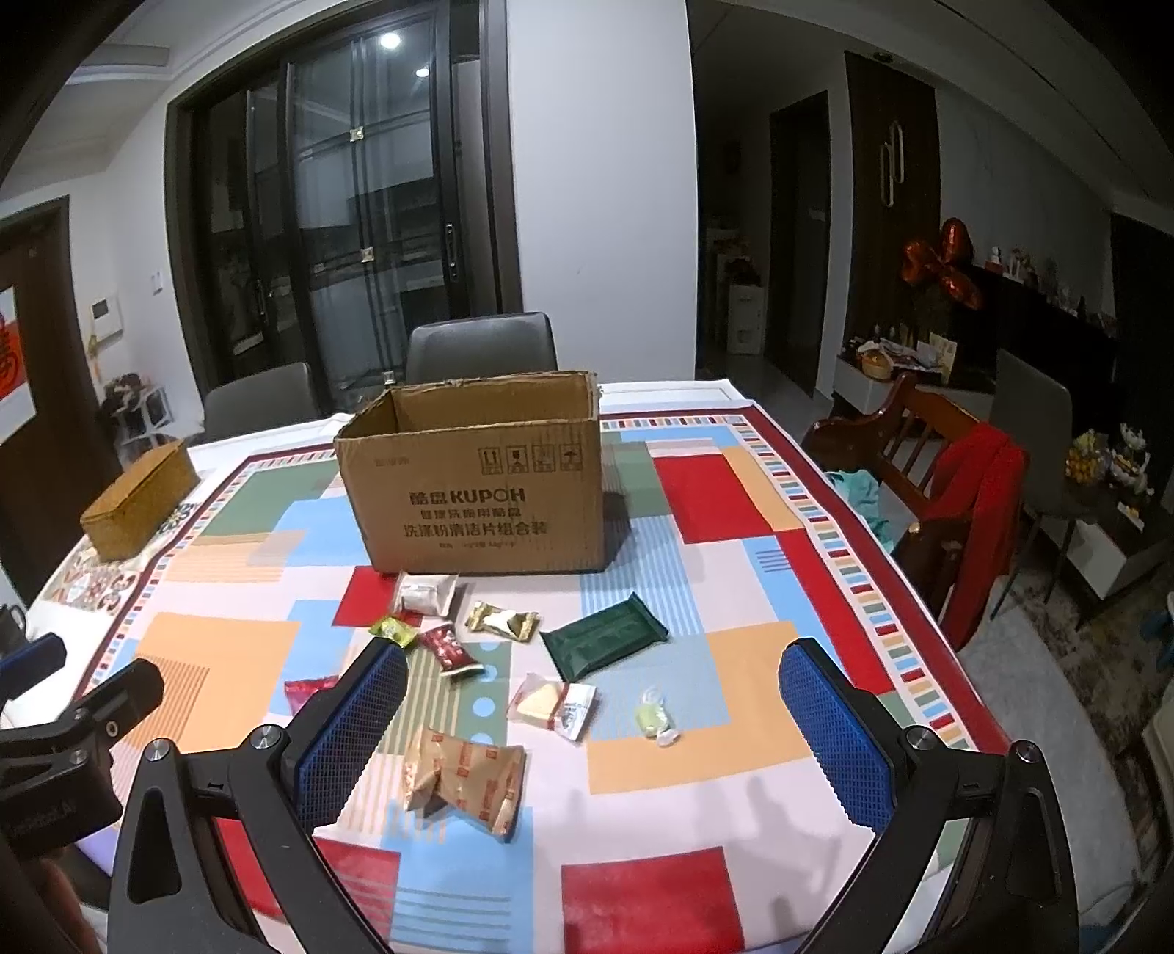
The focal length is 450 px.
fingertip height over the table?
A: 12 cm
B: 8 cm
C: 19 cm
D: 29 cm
C: 19 cm
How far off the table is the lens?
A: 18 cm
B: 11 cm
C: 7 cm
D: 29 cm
D: 29 cm
